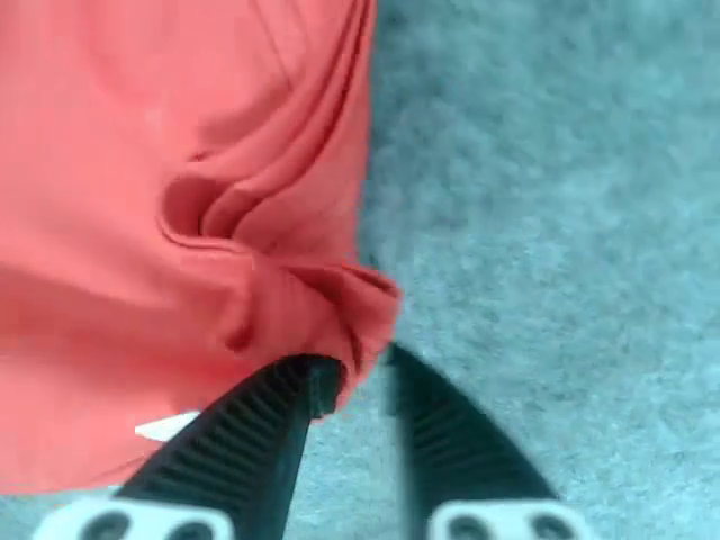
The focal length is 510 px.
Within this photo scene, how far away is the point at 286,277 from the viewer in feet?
0.440

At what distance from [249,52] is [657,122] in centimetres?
9.8

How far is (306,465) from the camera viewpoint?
0.690 feet

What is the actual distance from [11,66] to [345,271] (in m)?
0.091

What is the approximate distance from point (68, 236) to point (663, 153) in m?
0.156

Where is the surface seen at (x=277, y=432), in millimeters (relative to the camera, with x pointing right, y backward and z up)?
(-18, -98, -31)

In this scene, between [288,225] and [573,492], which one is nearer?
[288,225]

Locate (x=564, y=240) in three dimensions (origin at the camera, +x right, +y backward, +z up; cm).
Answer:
(5.5, -14.4, 0.9)

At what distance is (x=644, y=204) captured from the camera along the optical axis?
13.6 cm

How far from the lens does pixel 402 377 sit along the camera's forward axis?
0.117 metres

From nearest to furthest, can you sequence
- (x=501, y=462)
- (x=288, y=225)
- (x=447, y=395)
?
(x=501, y=462) → (x=447, y=395) → (x=288, y=225)

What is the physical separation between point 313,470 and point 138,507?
14.7cm

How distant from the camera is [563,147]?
0.128m

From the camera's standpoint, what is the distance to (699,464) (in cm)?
19.6

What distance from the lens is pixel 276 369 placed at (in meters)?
0.117

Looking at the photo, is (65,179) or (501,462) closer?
(501,462)

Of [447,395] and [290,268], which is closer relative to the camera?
[447,395]

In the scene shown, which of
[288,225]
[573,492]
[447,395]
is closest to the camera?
[447,395]

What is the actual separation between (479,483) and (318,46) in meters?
0.091

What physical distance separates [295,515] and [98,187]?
0.171 metres

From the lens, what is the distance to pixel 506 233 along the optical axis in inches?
5.65

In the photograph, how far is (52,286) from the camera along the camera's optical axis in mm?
145

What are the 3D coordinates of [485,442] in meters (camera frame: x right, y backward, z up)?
(0.021, -0.093, -0.032)
